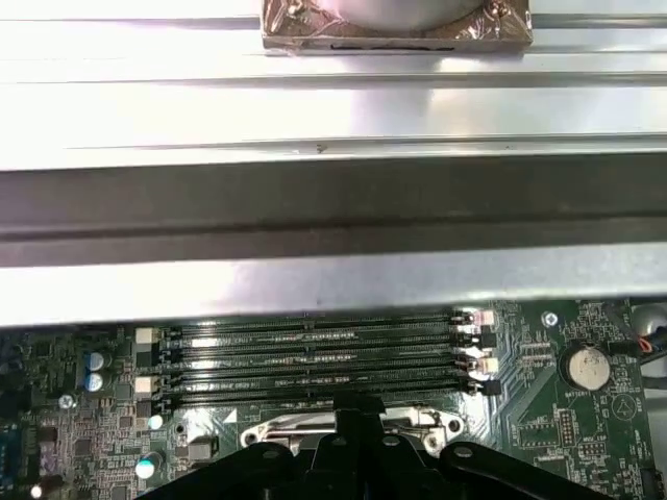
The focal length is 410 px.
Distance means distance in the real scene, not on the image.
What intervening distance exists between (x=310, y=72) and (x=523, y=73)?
0.132m

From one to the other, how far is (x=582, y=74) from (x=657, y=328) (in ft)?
0.519

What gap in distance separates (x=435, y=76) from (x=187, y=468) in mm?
251

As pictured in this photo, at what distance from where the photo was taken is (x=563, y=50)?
256mm

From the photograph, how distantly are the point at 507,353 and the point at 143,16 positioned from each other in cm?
27.8

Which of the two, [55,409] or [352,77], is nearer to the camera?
[55,409]

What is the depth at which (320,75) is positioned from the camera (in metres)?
0.247

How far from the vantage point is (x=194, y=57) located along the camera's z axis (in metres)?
0.244

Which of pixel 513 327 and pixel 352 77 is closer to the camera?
pixel 513 327

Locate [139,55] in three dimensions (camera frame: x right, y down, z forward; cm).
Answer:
(-11.3, -11.7, 23.9)

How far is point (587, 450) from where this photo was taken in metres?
0.196

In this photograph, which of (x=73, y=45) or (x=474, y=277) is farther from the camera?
(x=73, y=45)

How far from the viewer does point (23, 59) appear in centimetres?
23.3

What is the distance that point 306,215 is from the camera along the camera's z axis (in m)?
0.177

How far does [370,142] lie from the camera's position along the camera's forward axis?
24.5 centimetres

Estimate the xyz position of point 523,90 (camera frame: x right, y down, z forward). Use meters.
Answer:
(0.118, -0.103, 0.253)

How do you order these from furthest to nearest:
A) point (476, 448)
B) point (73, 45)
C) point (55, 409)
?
point (73, 45) > point (55, 409) > point (476, 448)

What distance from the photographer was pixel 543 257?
0.617 feet

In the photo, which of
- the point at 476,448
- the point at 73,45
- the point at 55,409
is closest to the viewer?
the point at 476,448

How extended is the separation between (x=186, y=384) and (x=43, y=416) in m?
0.067

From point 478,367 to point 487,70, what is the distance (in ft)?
0.590

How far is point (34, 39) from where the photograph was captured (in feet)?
0.771

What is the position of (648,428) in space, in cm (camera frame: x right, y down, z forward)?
(15.5, 8.4, 19.9)
